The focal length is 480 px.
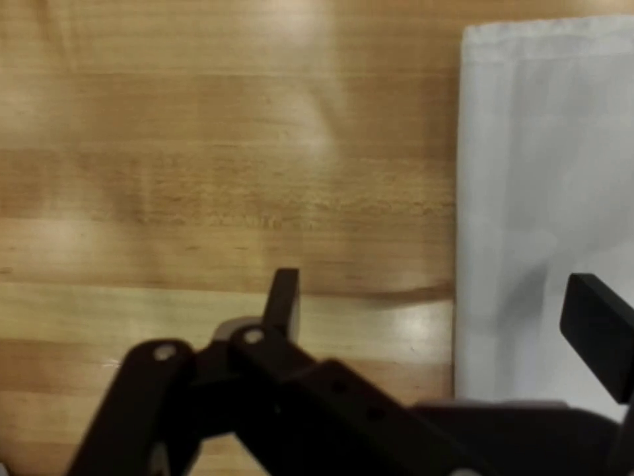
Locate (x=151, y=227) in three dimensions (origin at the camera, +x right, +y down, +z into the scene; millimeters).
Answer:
(-62, -4, 187)

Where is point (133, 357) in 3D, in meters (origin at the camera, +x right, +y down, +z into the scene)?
(-0.039, 0.025, 0.106)

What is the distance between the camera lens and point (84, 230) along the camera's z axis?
0.630 feet

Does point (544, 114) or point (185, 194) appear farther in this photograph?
point (185, 194)

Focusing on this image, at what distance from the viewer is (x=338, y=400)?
8.5 centimetres

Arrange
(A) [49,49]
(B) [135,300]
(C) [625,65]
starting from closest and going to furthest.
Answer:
(C) [625,65], (A) [49,49], (B) [135,300]

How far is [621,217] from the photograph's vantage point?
0.519 ft

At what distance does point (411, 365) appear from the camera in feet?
0.62

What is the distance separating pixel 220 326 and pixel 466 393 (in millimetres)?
98

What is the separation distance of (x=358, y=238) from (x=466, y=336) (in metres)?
0.06

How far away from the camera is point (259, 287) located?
18.8cm

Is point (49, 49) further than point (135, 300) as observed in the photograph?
No

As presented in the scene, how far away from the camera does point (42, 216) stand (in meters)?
0.19

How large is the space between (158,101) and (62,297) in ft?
0.30

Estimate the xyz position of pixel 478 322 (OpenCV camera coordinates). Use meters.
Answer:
(0.060, 0.031, 0.177)

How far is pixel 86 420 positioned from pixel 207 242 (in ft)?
0.35

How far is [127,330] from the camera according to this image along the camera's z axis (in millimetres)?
203

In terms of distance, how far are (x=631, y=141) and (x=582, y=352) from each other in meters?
0.07

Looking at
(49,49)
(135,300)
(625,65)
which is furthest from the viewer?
(135,300)

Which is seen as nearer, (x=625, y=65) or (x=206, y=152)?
(x=625, y=65)

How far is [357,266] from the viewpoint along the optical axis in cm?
17.9

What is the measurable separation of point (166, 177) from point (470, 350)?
0.427 ft

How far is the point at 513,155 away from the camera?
0.516 ft
